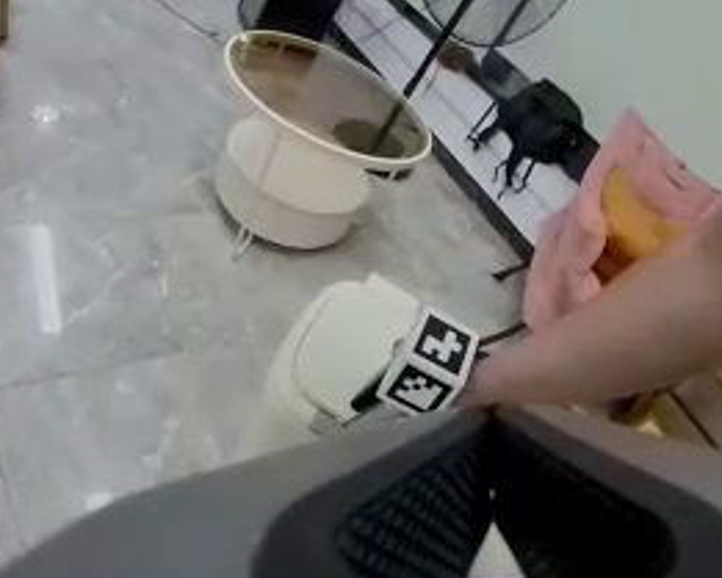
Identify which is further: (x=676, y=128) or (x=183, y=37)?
(x=183, y=37)

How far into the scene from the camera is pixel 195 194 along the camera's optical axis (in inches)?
48.47

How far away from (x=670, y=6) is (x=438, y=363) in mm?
1976

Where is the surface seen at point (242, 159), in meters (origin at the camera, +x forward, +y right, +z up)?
(1.096, -0.327, 0.336)

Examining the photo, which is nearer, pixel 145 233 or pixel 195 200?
pixel 145 233

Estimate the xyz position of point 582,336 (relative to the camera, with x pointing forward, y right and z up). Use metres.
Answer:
(0.323, 0.184, -0.046)

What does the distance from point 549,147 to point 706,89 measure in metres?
0.759

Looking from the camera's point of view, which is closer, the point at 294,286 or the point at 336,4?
the point at 294,286

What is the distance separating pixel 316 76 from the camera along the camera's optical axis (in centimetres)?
127.5

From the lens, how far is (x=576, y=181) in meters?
1.712

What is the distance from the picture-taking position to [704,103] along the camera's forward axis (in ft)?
4.028

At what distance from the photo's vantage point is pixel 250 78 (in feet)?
3.658

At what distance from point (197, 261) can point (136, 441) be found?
473 millimetres

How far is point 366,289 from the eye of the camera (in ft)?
2.376

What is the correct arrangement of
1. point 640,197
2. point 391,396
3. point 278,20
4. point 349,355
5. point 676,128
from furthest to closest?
point 278,20, point 676,128, point 640,197, point 349,355, point 391,396

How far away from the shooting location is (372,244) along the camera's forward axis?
144.9cm

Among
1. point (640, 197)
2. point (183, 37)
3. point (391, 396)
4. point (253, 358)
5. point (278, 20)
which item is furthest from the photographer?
point (278, 20)

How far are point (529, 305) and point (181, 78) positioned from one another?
5.121 feet

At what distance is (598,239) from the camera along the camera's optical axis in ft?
3.128

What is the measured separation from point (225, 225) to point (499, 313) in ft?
3.247

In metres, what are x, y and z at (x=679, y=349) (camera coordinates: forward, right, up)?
(0.262, 0.237, -0.057)

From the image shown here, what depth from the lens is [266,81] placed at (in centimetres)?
119.2

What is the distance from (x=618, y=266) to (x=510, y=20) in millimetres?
1032
